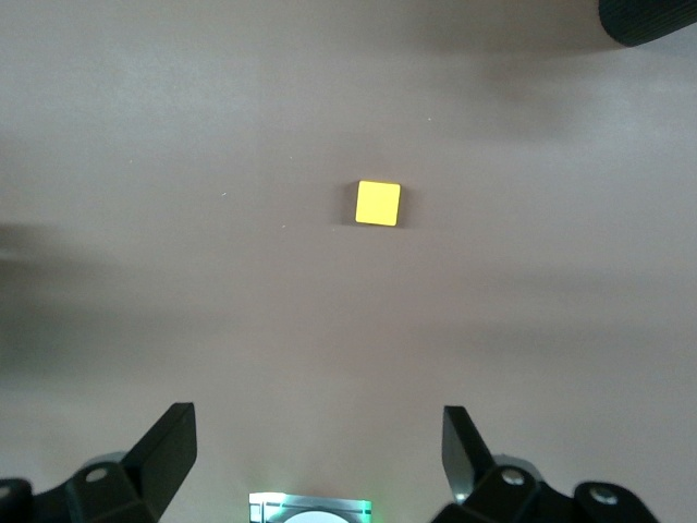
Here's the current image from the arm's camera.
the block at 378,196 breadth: 4.9cm.
